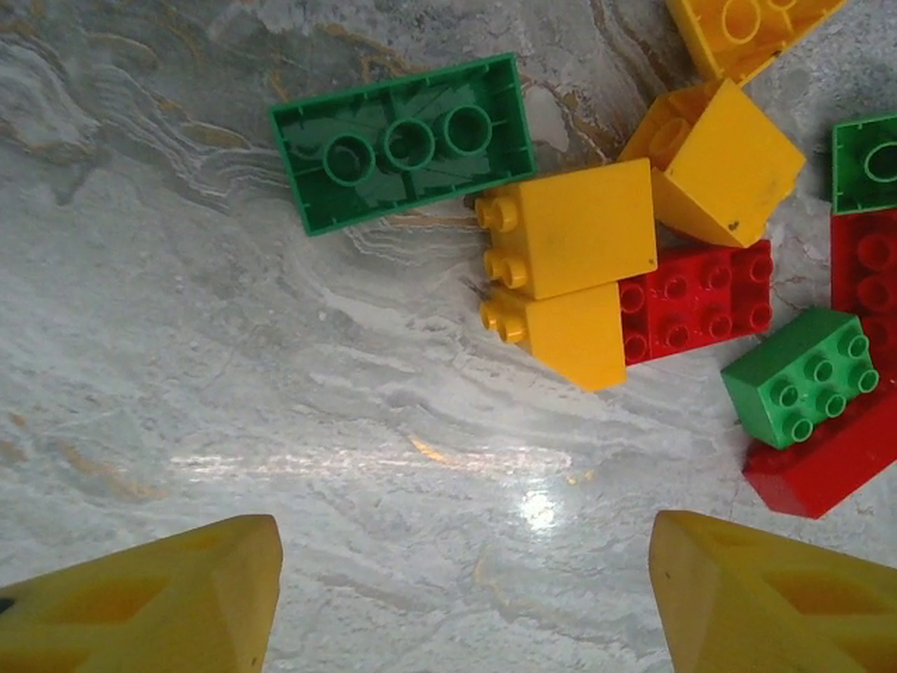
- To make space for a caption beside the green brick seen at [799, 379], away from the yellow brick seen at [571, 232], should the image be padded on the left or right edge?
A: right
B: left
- A
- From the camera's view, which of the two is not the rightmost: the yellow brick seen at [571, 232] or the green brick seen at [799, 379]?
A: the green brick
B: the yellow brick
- B
